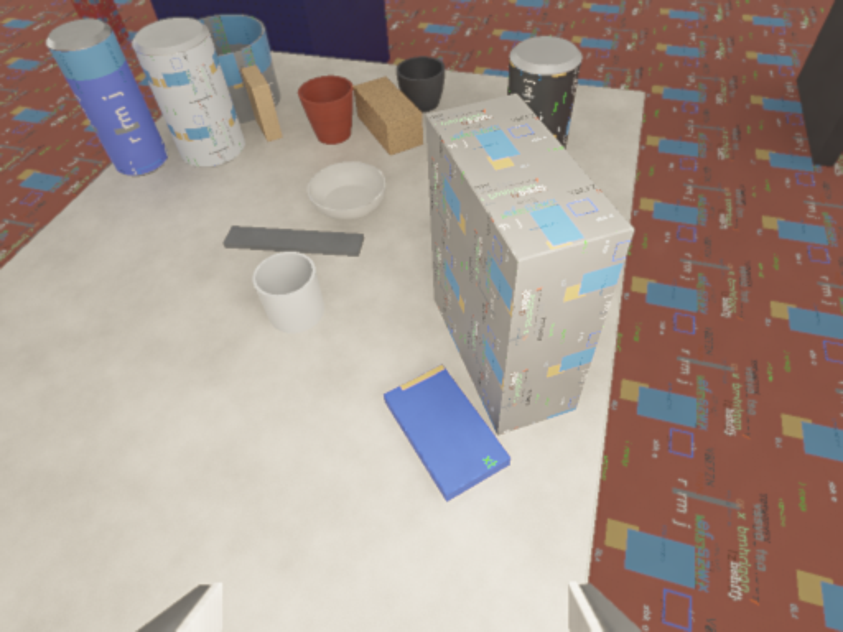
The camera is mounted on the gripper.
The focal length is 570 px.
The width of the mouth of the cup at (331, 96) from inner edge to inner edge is 5.0 centimetres.
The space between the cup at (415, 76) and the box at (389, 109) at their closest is 0.9 centimetres.
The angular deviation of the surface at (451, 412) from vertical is 90°.
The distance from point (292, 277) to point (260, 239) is 7.1 centimetres.
